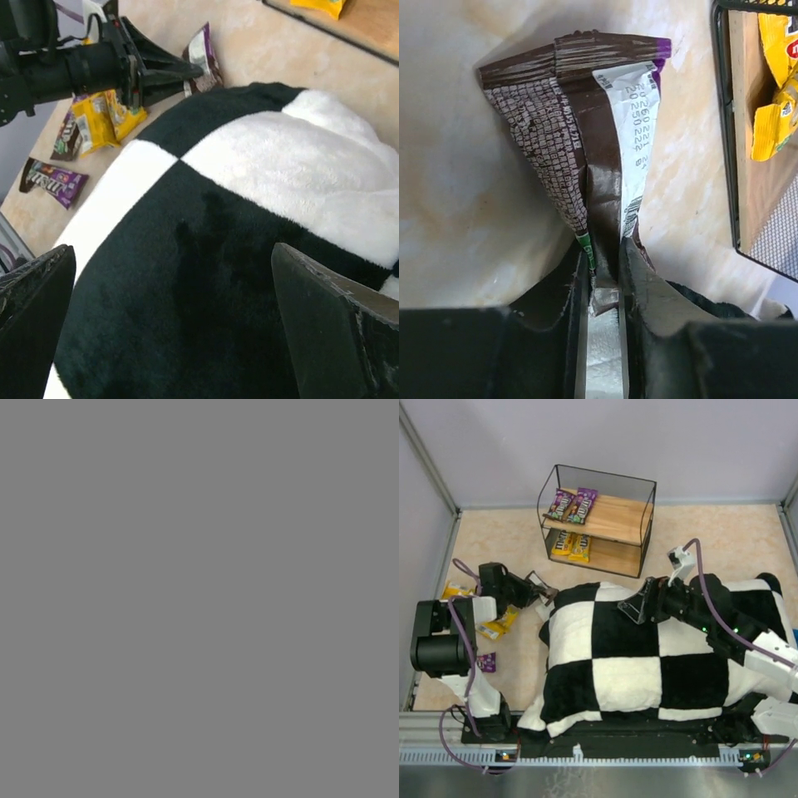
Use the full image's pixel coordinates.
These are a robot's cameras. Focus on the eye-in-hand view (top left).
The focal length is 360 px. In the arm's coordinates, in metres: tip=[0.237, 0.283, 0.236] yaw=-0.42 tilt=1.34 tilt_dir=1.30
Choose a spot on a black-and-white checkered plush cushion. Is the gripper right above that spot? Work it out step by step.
Black-and-white checkered plush cushion: pixel (295, 190)
Where the gripper would land: (222, 272)
Error right in the image ~ 0.037 m
Error up in the image ~ 0.044 m
Image right, in the arm's axes = (cos(yaw), sin(yaw)) = (cos(-0.42), sin(-0.42)) = (0.913, -0.408)
Image up, in the arm's axes = (-sin(yaw), cos(yaw)) = (0.408, 0.913)
Move = error right * image right + error up * image up = 0.037 * (0.913, -0.408) + 0.044 * (0.408, 0.913) = (0.052, 0.025) m
Goal = tip + move = (0.237, 0.283) + (0.052, 0.025) = (0.289, 0.308) m
Length of the move = sqrt(0.052**2 + 0.025**2) = 0.058 m
Lined up (within 0.02 m)? 0.058 >= 0.02, so no
